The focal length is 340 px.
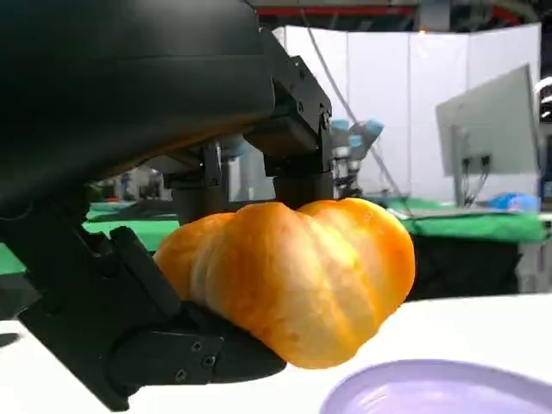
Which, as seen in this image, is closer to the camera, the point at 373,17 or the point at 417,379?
the point at 417,379

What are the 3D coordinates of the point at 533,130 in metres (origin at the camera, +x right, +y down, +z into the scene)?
(0.848, -0.262, 1.126)

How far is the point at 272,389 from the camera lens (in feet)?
1.021

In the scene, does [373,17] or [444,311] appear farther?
[373,17]

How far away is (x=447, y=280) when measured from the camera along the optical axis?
2.721ft

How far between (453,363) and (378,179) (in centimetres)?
187.4

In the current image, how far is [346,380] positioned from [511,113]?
1286 millimetres

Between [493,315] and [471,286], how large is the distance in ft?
1.310

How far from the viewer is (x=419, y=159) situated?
2.162 metres

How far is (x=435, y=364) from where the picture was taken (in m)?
0.292

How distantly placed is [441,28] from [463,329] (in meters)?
3.861

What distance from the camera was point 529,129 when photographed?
44.63 inches

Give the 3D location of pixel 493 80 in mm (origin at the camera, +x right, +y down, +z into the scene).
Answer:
(785, -473, 1238)

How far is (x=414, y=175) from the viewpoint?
2164mm

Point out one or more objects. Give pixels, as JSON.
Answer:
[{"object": "bread", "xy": [297, 276]}]

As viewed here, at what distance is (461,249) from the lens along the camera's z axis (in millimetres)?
826

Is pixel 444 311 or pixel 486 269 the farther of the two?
pixel 486 269

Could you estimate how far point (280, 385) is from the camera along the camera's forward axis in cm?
31.8
